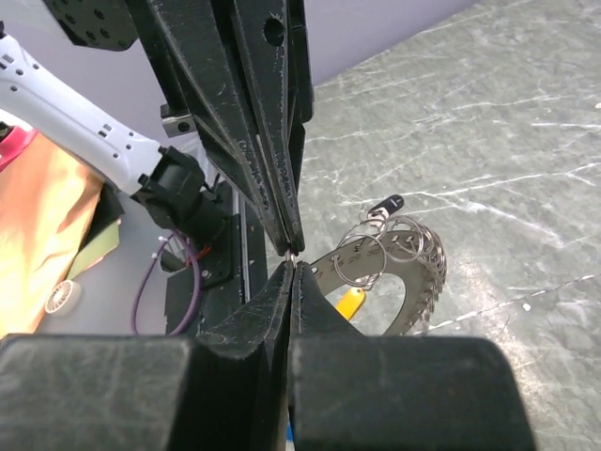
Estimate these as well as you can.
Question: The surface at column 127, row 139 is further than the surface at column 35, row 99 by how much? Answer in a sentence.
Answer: Subtracting the depth of the surface at column 35, row 99 from that of the surface at column 127, row 139 gives 2.2 inches.

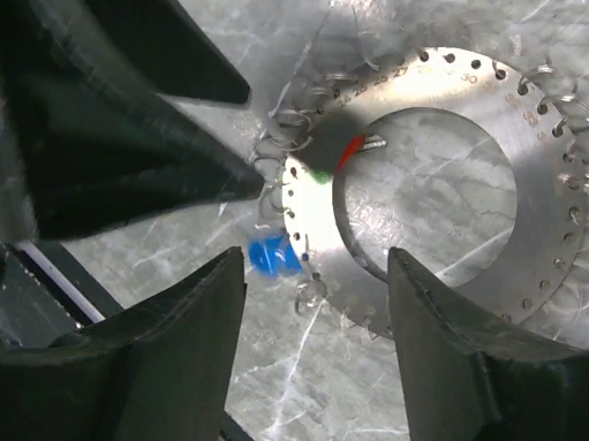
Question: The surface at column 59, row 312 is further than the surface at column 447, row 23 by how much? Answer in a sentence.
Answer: Subtracting the depth of the surface at column 447, row 23 from that of the surface at column 59, row 312 gives 6.0 inches.

